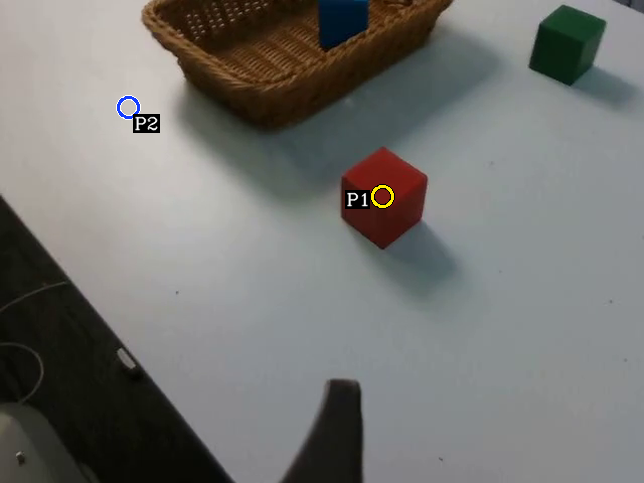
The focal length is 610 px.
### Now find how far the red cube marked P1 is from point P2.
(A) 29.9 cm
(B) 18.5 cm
A

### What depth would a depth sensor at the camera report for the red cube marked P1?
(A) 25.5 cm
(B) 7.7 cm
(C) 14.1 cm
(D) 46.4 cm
D

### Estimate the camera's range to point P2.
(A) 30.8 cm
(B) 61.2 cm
B

